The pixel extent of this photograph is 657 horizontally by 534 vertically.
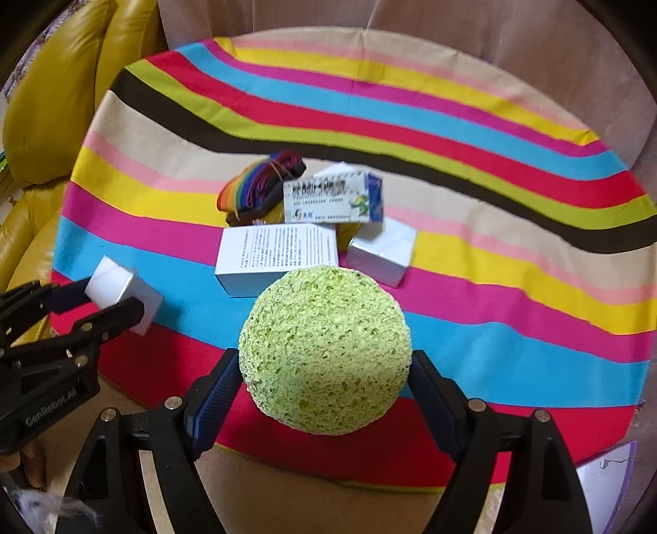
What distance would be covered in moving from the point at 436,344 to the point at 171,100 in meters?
0.42

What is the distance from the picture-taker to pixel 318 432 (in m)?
0.10

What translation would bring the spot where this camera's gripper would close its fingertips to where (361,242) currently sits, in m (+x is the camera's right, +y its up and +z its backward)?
(0.024, 0.065, -0.043)

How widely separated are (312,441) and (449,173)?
0.34m

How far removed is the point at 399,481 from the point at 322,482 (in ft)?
0.17

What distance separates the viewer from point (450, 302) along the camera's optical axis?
0.634 feet

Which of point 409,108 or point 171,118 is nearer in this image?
point 171,118

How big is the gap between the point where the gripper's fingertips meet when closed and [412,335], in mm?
82

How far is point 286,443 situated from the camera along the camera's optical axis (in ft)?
0.46

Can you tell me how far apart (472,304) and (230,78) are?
465mm

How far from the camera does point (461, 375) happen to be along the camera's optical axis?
161 millimetres

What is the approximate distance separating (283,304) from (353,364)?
39 mm

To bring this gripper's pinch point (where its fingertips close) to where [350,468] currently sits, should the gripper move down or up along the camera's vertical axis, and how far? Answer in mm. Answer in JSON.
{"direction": "down", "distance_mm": 84}

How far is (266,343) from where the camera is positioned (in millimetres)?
103

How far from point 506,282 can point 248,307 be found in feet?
0.78

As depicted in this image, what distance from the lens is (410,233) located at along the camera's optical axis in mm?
181

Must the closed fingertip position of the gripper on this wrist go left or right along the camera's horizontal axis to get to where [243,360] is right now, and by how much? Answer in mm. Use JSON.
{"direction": "left", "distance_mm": 37}

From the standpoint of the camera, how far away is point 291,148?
30.0 centimetres

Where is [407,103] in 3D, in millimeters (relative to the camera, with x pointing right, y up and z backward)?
(150, 325, -355)

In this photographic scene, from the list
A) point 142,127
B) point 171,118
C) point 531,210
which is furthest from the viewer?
point 531,210

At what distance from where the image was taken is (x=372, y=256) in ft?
0.57

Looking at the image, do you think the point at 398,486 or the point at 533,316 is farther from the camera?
the point at 533,316

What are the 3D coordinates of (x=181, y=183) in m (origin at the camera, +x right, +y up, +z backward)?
(-0.178, 0.124, -0.261)

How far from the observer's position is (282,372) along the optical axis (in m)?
0.10

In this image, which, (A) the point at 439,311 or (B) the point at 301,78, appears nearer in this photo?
(A) the point at 439,311

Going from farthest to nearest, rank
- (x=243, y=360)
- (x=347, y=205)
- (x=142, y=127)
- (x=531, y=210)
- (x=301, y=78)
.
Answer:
(x=301, y=78) > (x=531, y=210) > (x=142, y=127) > (x=347, y=205) > (x=243, y=360)

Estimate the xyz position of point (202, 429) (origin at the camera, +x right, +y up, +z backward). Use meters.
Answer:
(-0.040, -0.048, -0.067)
